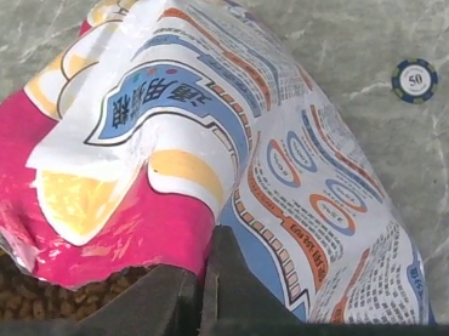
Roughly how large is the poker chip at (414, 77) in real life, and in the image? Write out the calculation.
True size ≈ 4.1 cm
Opposite edges: (406, 102), (421, 58)
Apparent size = √((421 − 406)² + (102 − 58)²) = 46 px
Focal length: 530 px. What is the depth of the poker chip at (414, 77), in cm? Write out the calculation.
Distance from the camera = focal length × true size ÷ apparent size = 530 × 4.1 ÷ 46 = 47.2 cm
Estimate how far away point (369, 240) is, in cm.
25.2
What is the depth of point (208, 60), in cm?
18.8
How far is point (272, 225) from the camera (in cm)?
19.6
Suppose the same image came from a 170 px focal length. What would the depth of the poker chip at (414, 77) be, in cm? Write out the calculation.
Distance from the camera = focal length × true size ÷ apparent size = 170 × 4.1 ÷ 46 = 15.2 cm
